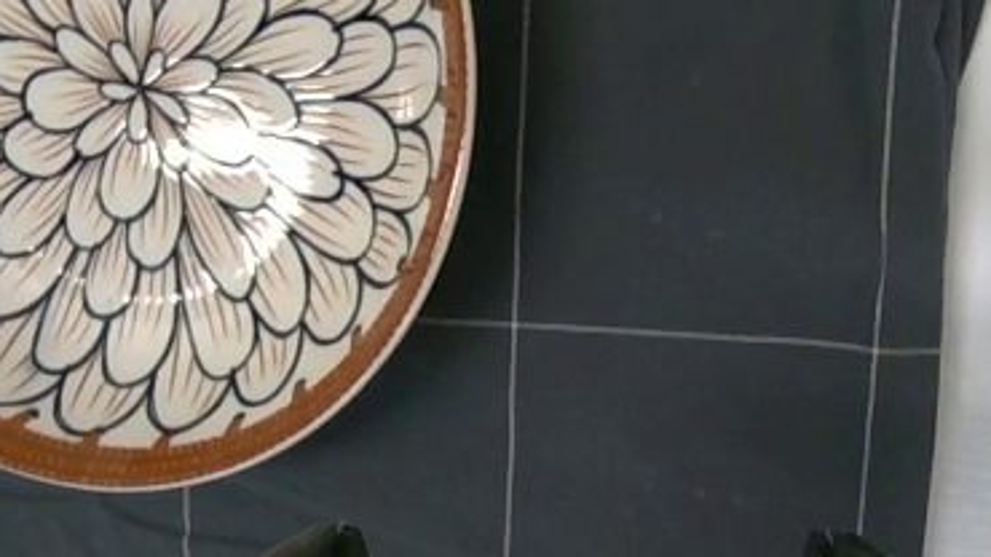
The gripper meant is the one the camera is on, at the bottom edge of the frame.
How far must the jaws travel forward to reach the level of the plate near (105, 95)?
A. 17 centimetres
B. 30 centimetres
C. 53 centimetres
A

Could you tell me how far to the left or right the plate is from the fingers?
A. 13 centimetres right
B. 13 centimetres left
B

